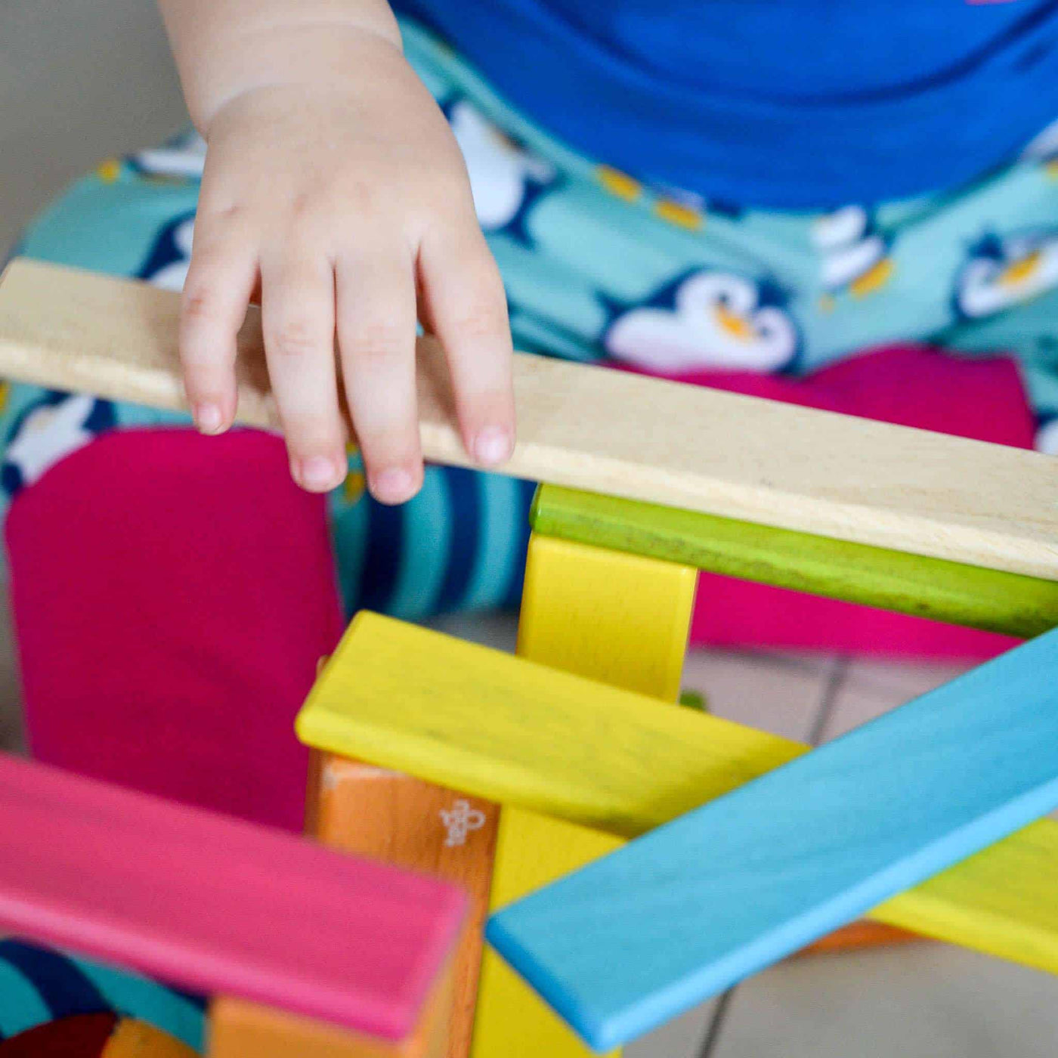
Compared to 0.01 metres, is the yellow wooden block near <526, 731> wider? yes
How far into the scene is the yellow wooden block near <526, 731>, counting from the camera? 0.37 metres
